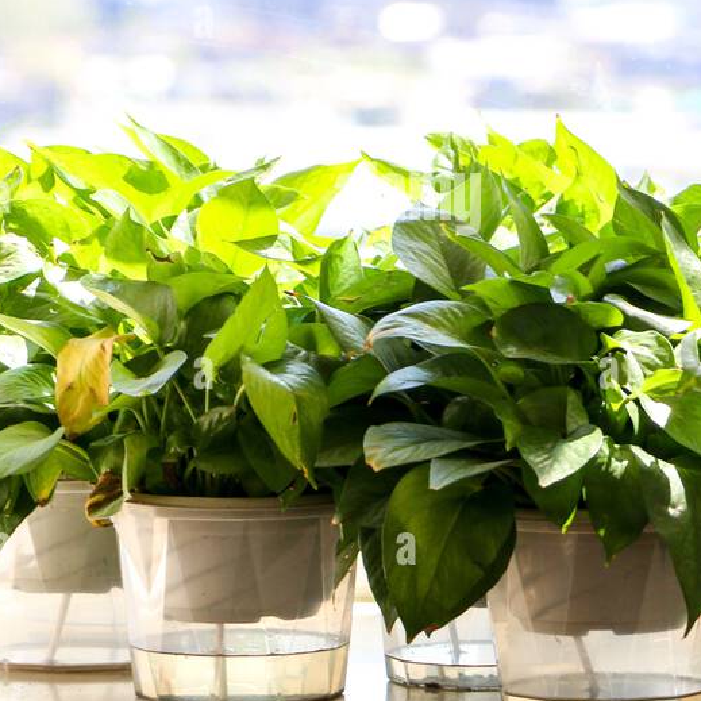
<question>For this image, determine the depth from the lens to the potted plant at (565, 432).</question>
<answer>1.5 metres.</answer>
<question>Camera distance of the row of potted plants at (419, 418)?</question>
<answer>1.6 metres.</answer>
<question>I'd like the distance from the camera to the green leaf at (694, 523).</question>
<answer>1.5 metres.</answer>
